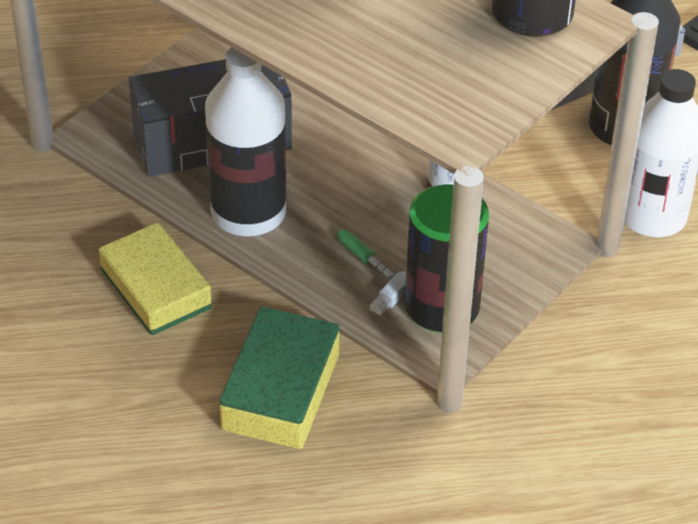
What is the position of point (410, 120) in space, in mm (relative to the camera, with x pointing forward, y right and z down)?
(1438, 47, -107)

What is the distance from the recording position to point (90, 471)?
1536 millimetres

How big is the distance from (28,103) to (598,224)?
0.535 meters

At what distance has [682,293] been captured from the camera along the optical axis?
1.679m

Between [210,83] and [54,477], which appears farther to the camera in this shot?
[210,83]

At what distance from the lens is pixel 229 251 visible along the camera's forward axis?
5.571ft

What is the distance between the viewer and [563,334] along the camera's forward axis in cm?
164.4

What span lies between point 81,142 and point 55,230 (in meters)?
0.110

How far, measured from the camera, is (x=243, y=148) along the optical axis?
1.631 m

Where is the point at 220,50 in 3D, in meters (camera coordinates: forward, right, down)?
(1.886, -0.128, -0.211)

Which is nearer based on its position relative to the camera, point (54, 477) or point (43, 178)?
point (54, 477)

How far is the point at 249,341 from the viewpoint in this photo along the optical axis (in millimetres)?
1582

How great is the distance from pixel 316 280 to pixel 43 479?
307 millimetres

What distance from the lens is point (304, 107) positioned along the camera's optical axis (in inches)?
72.05

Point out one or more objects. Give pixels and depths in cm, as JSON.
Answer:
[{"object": "sponge", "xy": [155, 279], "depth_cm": 164.3}, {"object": "bottle", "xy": [246, 149], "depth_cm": 163.3}]

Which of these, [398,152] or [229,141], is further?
[398,152]

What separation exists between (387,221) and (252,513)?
0.341m

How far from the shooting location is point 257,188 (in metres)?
1.669
